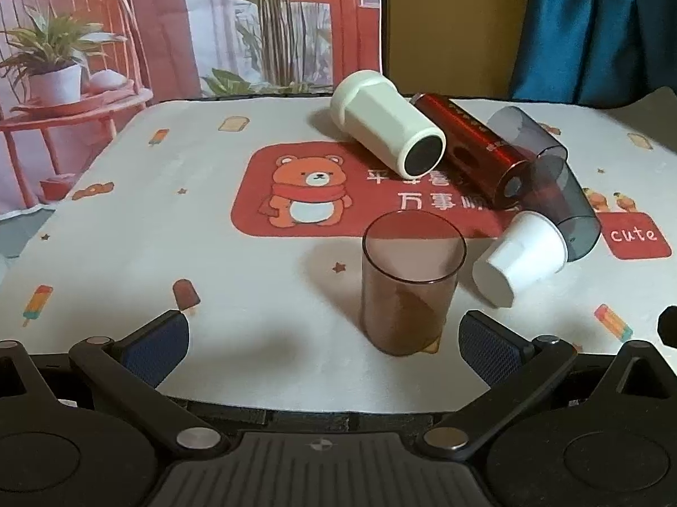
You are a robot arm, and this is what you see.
Measured lengthwise in real life, which is shorter, the cream cup near column 386, row 129 or the small white cup near column 521, row 264?
the small white cup
Can you tell me if the small white cup near column 521, row 264 is right or left of the cream cup near column 386, row 129 in this shot?
right
Could you work out how the dark grey cup near column 563, row 202 must move to reach the cream cup near column 386, row 129, in terms of the camera's left/right, up/down and forward/back?
5.9 inches left / 3.2 inches up / 4.3 inches forward
quick one: in the image, would the red cup near column 476, row 149 go down or up to get to the small white cup near column 521, row 264?
down
i need to know: does the cream cup near column 386, row 129 go farther from the camera or closer to the camera when it's moved to the small white cup near column 521, row 264?
closer
